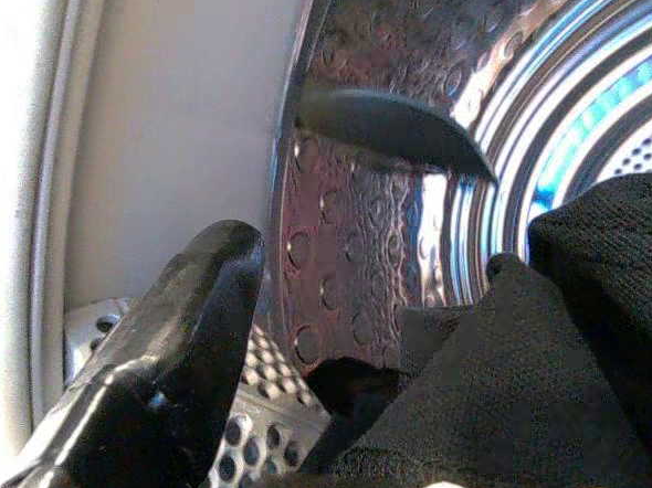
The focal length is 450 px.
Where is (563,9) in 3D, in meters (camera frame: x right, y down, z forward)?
(0.243, -0.241, 0.442)

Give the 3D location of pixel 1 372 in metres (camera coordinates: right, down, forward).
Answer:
(-0.083, 0.033, 0.116)

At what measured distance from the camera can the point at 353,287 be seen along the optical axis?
0.385 m

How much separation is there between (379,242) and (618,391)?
14.53 inches

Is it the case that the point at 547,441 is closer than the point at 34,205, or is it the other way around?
the point at 547,441

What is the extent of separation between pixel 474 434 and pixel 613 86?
0.536 metres

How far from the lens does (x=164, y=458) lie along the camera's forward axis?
0.207 ft

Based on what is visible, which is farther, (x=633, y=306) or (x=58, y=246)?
(x=58, y=246)

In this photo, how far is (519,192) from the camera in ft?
1.697

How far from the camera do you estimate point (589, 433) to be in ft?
0.221

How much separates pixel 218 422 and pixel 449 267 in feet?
1.573

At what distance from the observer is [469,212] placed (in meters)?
0.526

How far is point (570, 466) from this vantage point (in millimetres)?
63

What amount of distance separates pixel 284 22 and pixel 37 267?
0.494ft

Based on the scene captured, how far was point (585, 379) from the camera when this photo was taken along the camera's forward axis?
0.073m

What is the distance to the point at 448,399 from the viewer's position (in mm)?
69

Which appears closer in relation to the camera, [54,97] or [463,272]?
[54,97]

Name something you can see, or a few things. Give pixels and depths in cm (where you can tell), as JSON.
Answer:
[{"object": "black knit garment", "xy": [557, 356], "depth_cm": 7.5}, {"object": "dark curved paddle", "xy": [391, 128]}]
